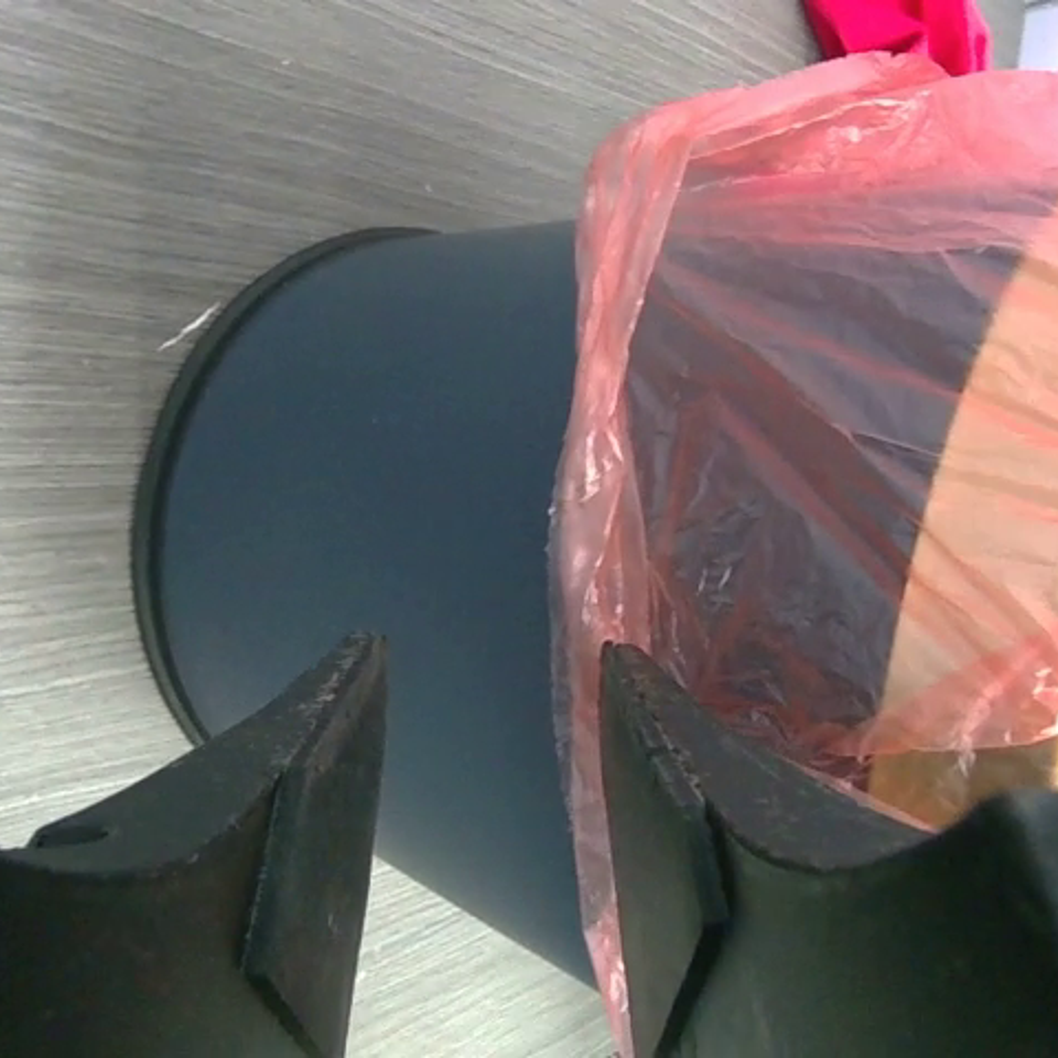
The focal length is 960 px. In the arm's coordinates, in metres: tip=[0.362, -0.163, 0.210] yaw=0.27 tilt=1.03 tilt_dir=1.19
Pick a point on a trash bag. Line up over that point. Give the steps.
Trash bag: pixel (975, 298)
Going straight down, the gripper lands at: (40, 538)
Error right in the image ≈ 0.052 m
Error up in the image ≈ 0.054 m
Image right, in the arm's axes = (cos(yaw), sin(yaw)) = (cos(0.27), sin(0.27)) = (0.964, 0.267)
Image up, in the arm's axes = (-sin(yaw), cos(yaw)) = (-0.267, 0.964)
Move = error right · image right + error up · image up = 0.052 · (0.964, 0.267) + 0.054 · (-0.267, 0.964) = (0.036, 0.066) m
Target = tip + move = (0.362, -0.163) + (0.036, 0.066) = (0.398, -0.097) m
Length of the move = √(0.036² + 0.066²) = 0.075 m
Already lined up (within 0.02 m)? 0.075 ≥ 0.02, so no
